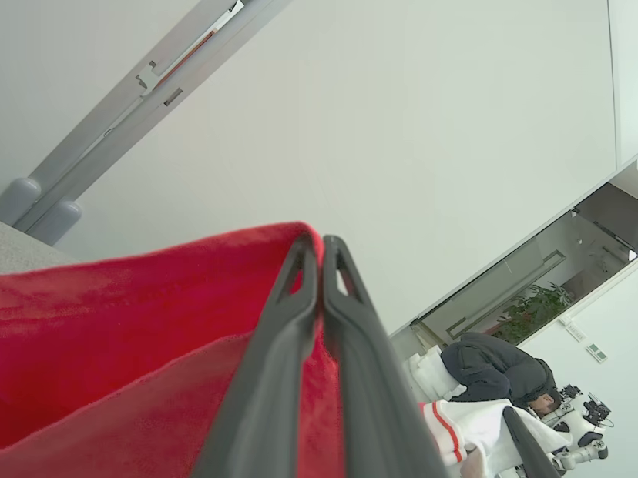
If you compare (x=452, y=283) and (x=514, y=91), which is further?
(x=452, y=283)

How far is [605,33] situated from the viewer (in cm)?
75.0

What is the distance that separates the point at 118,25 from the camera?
1.543ft

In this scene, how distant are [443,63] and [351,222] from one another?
35.6cm

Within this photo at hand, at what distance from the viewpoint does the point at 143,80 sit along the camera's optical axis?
0.52 meters

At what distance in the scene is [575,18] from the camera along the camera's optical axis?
0.70 meters

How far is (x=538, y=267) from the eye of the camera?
11.638ft

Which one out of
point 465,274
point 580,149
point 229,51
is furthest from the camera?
point 465,274

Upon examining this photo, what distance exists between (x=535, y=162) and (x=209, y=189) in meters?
0.77

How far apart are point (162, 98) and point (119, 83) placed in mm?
60

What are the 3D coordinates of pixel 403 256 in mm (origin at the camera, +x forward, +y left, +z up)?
(969, -215, -45)

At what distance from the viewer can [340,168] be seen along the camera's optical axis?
28.90 inches

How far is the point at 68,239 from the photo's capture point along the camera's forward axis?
0.63m

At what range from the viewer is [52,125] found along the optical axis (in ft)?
1.69

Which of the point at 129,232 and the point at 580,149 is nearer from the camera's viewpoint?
the point at 129,232

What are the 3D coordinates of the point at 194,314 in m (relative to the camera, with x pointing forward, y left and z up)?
(0.143, 0.048, -0.029)

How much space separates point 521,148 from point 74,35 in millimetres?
885

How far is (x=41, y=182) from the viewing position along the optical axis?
1.829 feet

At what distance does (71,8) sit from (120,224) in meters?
0.34

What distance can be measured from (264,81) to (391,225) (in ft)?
1.47

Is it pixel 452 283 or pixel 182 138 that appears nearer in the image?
pixel 182 138

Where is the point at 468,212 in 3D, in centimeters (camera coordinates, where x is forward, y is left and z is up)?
(94.6, -37.3, 6.7)

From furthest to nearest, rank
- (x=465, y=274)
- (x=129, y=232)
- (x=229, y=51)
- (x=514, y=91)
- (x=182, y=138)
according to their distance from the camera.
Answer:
(x=465, y=274), (x=514, y=91), (x=129, y=232), (x=182, y=138), (x=229, y=51)
